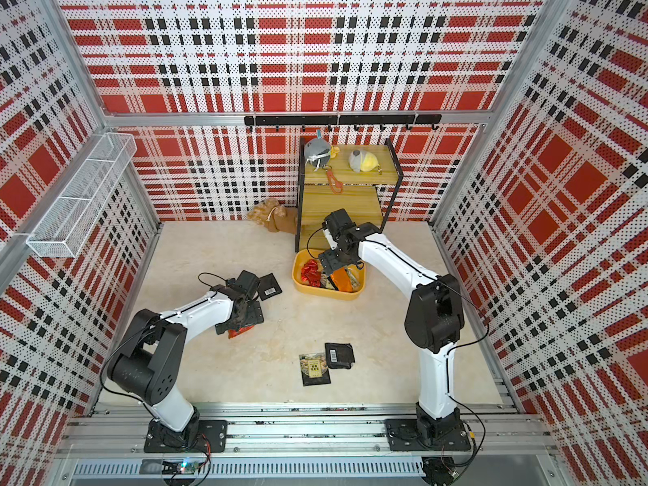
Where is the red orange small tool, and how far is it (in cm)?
(336, 186), 86.2 cm
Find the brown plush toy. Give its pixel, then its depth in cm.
(269, 213), 115.3 cm
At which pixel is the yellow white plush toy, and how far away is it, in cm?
(360, 161), 86.6 cm
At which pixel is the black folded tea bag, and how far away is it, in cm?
(339, 355), 88.2 cm
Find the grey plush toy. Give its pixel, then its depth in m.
(317, 150), 0.870 m
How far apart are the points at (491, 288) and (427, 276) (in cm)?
56.3
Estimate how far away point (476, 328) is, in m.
0.962
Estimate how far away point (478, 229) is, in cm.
101.7
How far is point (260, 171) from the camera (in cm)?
110.7
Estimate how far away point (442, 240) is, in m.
1.238
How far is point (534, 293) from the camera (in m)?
0.795
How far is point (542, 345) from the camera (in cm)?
77.4
